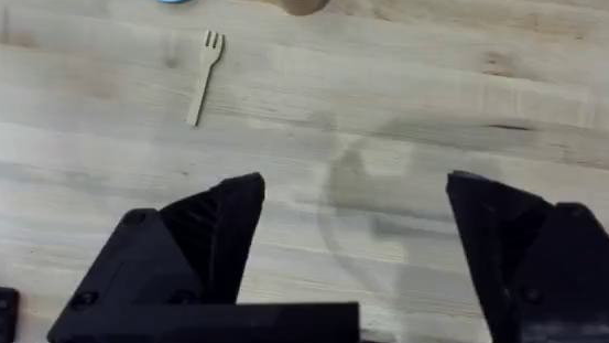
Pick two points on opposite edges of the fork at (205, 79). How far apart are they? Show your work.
Physical span ~ 11.2 cm
Opposite edges: (195, 125), (216, 32)
Apparent span = sqrt((216 - 195)**2 + (125 - 32)**2) = 95 px
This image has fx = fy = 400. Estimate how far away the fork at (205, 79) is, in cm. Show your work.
Depth = focal length * physical span / apparent span = 400 * 11.2 / 95 = 47.2 cm
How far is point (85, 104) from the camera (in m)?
0.48
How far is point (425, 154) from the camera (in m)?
0.48
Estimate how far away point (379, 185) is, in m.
0.48
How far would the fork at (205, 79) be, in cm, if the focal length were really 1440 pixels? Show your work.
Depth = focal length * physical span / apparent span = 1440 * 11.2 / 95 = 169.8 cm
